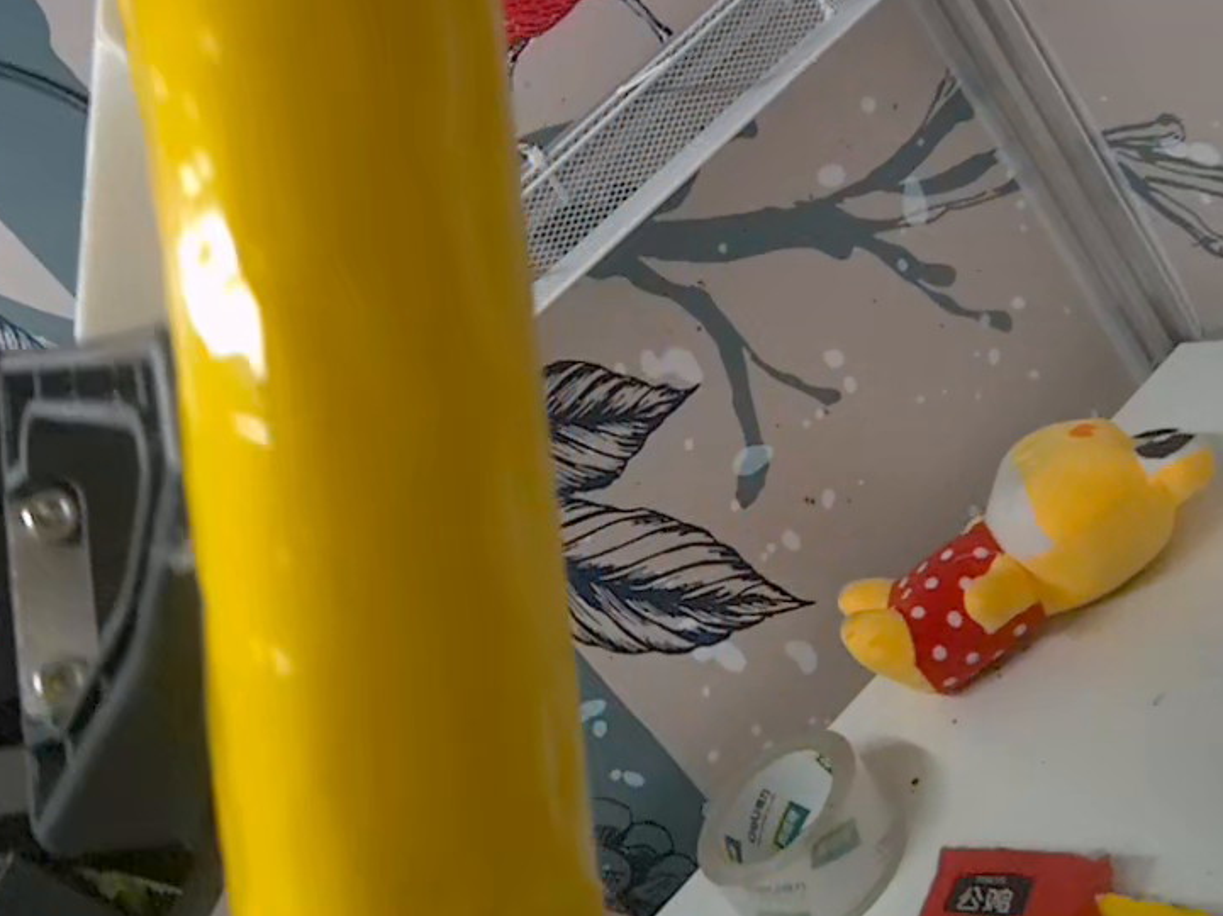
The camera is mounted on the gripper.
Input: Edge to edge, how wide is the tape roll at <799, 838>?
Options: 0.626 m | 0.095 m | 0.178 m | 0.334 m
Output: 0.095 m
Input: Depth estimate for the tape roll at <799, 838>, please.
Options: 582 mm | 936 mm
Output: 582 mm
